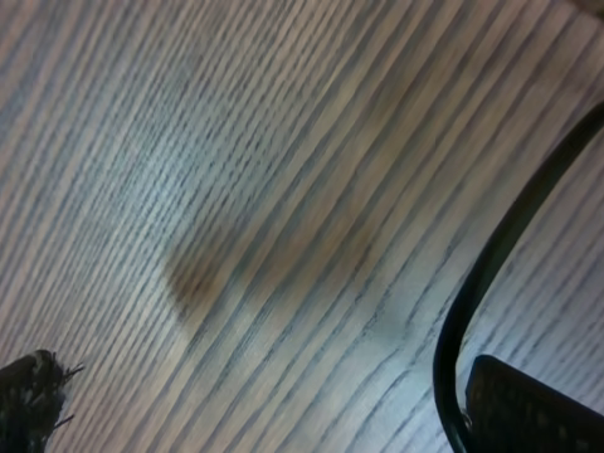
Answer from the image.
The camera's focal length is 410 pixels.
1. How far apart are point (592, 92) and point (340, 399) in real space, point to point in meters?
0.132 metres.
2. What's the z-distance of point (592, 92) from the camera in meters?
0.134 metres.
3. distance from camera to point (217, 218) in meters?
0.141 metres.
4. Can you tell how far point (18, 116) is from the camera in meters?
0.135 metres.
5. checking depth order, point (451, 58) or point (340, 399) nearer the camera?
Point (451, 58).
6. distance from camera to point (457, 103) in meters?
0.134 metres.
